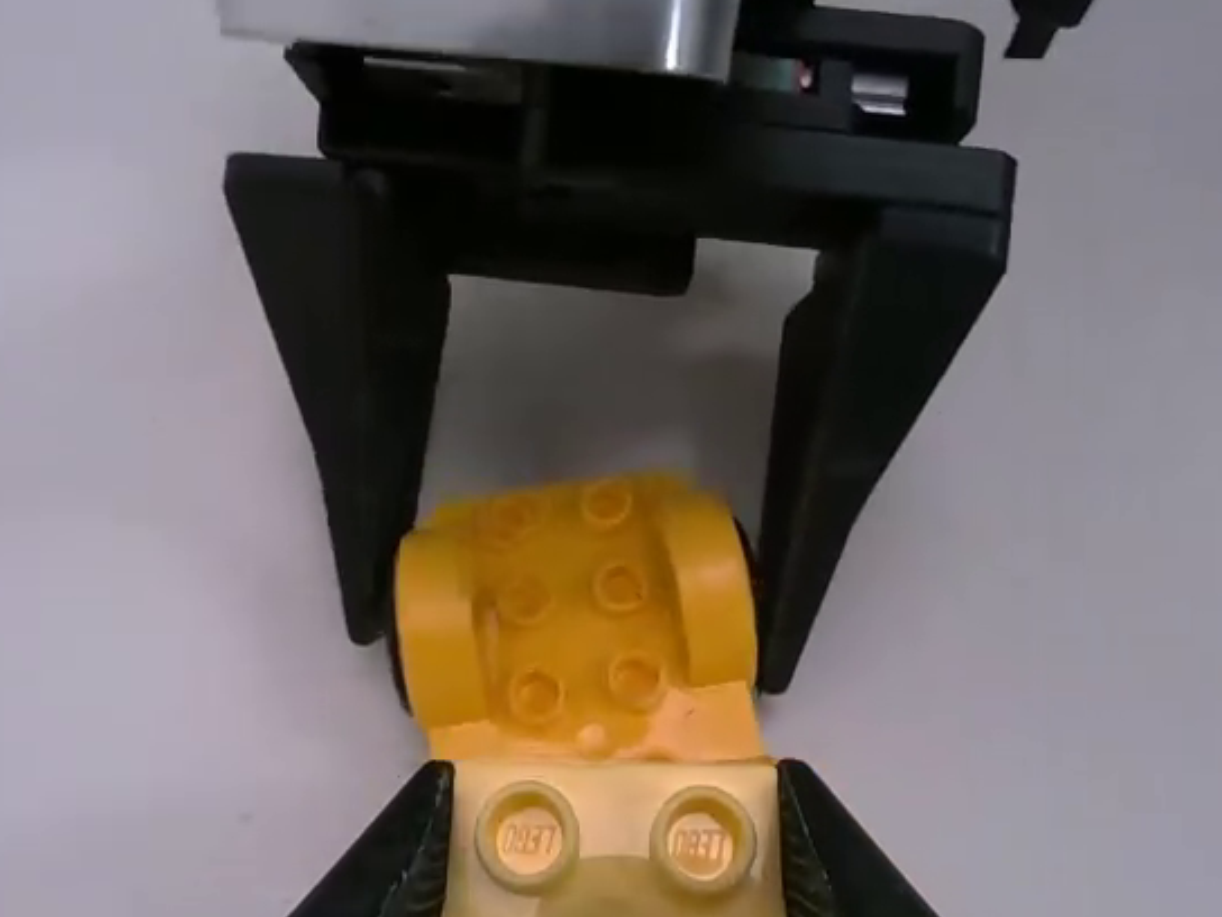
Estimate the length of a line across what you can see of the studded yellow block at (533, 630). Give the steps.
Physical size ≈ 5.4 cm
Endpoints: (401, 642), (752, 612)
Apparent size = √((752 - 401)² + (642 - 612)²) = 352 px
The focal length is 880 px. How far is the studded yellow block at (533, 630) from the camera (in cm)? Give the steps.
Depth = focal length × physical size / apparent size = 880 × 5.4 / 352 = 13.5 cm
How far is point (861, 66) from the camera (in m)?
0.123
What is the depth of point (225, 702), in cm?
16.1
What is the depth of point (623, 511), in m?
0.146
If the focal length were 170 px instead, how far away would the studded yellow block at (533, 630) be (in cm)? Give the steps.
Depth = focal length × physical size / apparent size = 170 × 5.4 / 352 = 2.6 cm
